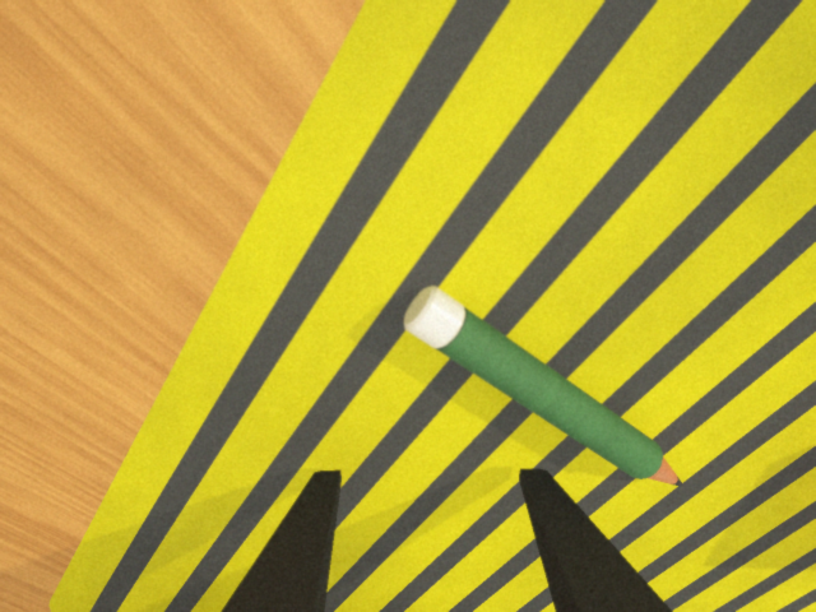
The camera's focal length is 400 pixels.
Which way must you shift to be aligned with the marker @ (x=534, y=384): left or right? right
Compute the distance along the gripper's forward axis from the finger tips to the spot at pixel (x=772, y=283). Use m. 0.006 metres
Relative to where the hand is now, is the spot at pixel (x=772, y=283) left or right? right
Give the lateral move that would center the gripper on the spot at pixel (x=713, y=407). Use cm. right 8.5 centimetres
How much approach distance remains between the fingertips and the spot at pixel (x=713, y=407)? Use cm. 0.6 centimetres
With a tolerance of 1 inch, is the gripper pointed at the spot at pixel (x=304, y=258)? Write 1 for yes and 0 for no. 0
